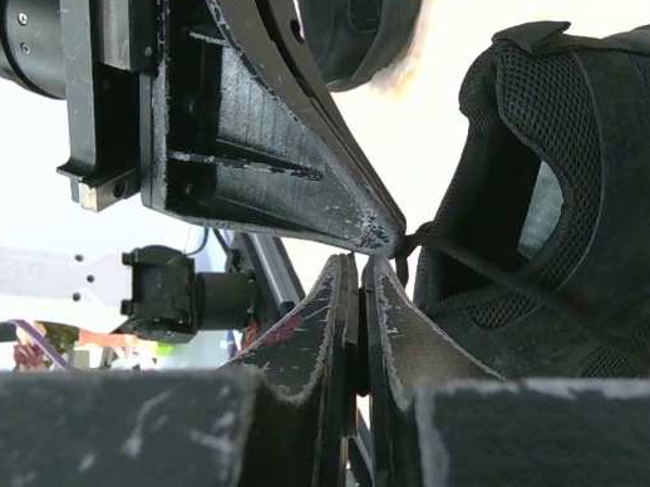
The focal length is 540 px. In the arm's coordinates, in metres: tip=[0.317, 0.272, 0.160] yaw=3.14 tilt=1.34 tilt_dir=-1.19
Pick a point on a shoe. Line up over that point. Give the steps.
Shoe: at (644, 178)
Spot straight below the gripper: (486, 274)
Offset right in the picture ≈ 0.047 m
Offset up in the picture ≈ 0.023 m
Picture right, in the arm's axes = (cos(yaw), sin(yaw)) = (cos(3.14), sin(3.14)) = (-1.000, 0.002)
Picture up, in the arm's axes = (-sin(yaw), cos(yaw)) = (-0.002, -1.000)
Move = offset right × picture right + offset up × picture up = 0.047 × (-1.000, 0.002) + 0.023 × (-0.002, -1.000) = (-0.047, -0.023) m
Goal = tip + move = (0.317, 0.272) + (-0.047, -0.023) = (0.270, 0.249) m
Length of the move = √((-0.047)² + (-0.023)²) = 0.052 m
Lined up to begin with (within 0.02 m)? 0.052 ≥ 0.02, so no
